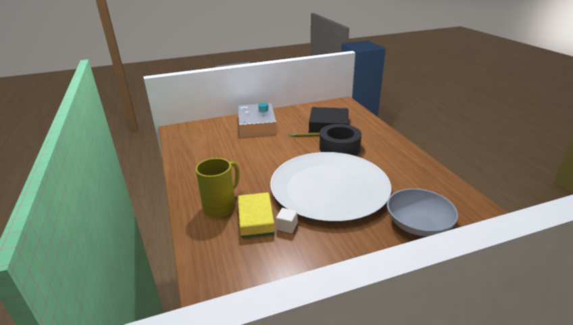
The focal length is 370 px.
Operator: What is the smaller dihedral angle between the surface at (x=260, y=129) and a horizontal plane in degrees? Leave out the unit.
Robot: 90
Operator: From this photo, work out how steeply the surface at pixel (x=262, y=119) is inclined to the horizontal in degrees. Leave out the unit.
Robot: 1
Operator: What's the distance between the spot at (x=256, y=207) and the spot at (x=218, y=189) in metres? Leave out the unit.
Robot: 0.09
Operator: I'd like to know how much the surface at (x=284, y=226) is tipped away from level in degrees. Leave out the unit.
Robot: 90
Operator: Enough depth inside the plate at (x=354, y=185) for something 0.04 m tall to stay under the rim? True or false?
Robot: false
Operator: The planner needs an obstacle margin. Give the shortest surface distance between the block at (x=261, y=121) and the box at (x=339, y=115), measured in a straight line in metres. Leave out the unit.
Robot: 0.10
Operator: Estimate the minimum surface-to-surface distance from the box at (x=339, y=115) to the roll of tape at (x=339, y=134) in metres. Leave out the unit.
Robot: 0.03
